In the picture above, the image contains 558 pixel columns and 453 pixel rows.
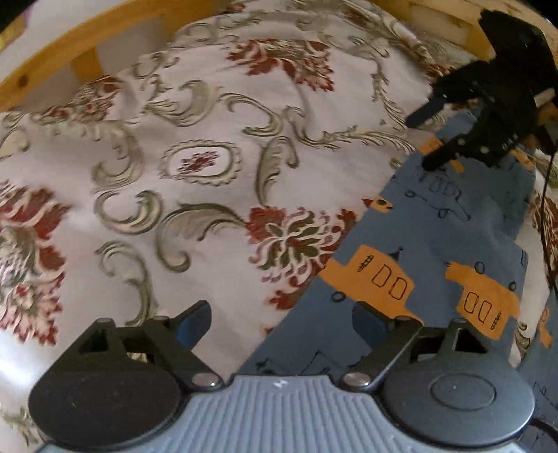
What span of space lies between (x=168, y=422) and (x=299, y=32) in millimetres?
424

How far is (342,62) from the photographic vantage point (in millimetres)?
273

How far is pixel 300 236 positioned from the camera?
205 mm

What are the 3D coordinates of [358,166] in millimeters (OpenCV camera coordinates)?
(74, -72, 234)

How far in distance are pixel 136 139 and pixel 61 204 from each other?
93 millimetres

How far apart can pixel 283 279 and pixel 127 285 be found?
0.117 metres

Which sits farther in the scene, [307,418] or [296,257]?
[296,257]

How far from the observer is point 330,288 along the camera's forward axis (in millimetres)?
177

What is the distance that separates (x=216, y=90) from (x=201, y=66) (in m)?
0.061

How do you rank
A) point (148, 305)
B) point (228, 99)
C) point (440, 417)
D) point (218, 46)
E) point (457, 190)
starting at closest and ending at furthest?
point (440, 417) → point (148, 305) → point (457, 190) → point (228, 99) → point (218, 46)

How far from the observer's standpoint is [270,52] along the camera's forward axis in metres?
0.246

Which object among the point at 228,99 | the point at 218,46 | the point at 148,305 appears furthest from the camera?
the point at 218,46

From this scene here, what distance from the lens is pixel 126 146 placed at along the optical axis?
20.1cm

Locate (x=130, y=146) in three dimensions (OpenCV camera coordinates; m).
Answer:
(-0.142, -0.090, 0.202)

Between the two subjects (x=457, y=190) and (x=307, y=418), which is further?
(x=457, y=190)

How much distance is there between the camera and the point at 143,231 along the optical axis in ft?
0.556

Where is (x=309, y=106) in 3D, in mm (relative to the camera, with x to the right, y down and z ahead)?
(31, -149, 256)

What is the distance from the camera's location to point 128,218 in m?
0.167

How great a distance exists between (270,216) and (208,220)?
0.052m

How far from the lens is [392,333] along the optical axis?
0.081 m

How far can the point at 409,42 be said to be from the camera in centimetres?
26.3

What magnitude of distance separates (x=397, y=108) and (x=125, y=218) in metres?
0.318
